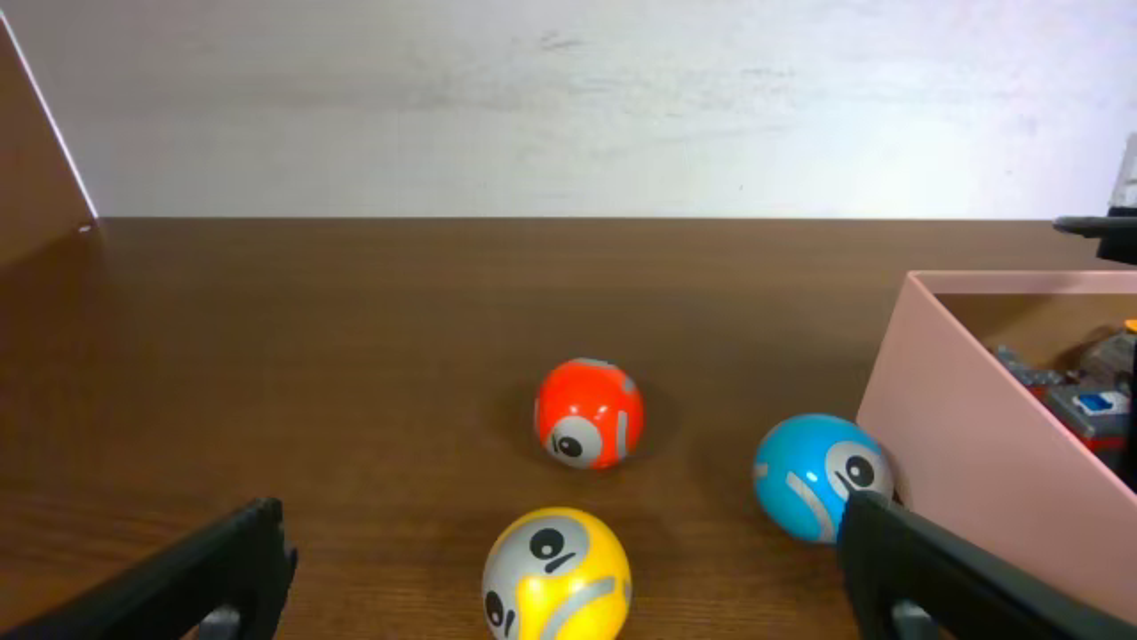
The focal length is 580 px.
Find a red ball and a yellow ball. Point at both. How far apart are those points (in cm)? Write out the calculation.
Red ball: pixel (590, 402), depth ~ 29.0 cm
Yellow ball: pixel (558, 571), depth ~ 20.3 cm
Offset across the image ~ 5.0 cm
Depth offset = 29.0 - 20.3 = 8.7 cm
Total distance = sqrt(offset across the image**2 + depth offset**2) = sqrt(5.0**2 + 8.7**2) = 10.0 cm
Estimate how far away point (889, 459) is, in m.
0.306
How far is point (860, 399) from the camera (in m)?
0.368
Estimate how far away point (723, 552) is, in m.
0.274
